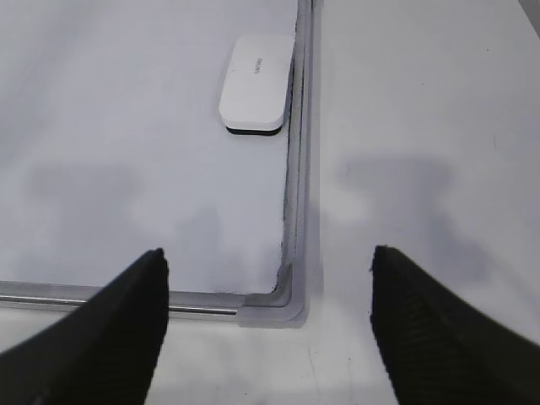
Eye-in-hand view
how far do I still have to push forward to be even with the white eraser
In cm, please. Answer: The forward offset of the white eraser from the gripper's fingertips along the tool axis is 30 cm.
